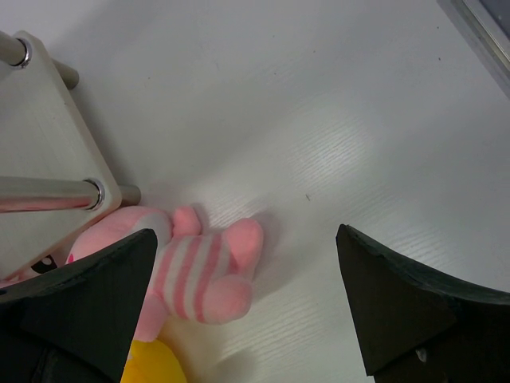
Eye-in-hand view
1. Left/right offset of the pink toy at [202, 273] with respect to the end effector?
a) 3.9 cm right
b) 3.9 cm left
b
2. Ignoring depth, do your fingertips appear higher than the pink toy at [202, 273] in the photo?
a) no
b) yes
b
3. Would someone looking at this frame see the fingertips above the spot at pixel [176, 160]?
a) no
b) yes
a
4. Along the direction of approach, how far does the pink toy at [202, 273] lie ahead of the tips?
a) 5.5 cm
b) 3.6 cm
b
